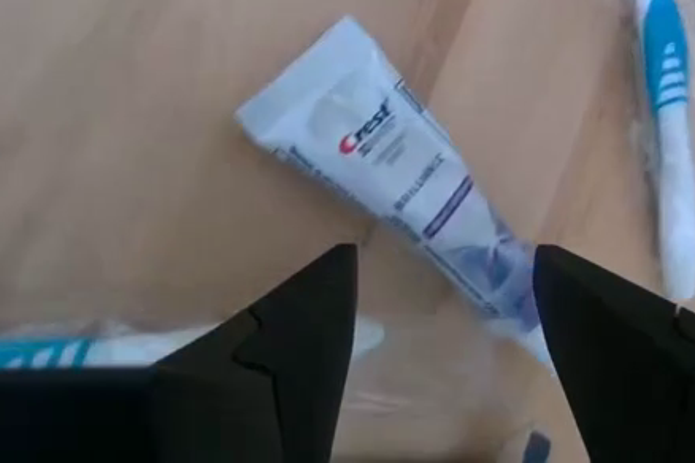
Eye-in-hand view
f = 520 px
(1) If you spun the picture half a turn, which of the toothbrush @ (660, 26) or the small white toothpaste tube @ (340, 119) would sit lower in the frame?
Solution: The toothbrush
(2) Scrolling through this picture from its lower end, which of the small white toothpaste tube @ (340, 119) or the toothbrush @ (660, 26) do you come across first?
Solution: The small white toothpaste tube
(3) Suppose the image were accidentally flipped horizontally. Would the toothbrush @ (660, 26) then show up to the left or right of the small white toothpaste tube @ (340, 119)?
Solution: Left
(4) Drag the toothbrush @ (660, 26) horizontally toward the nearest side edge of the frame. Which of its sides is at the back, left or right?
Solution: Left
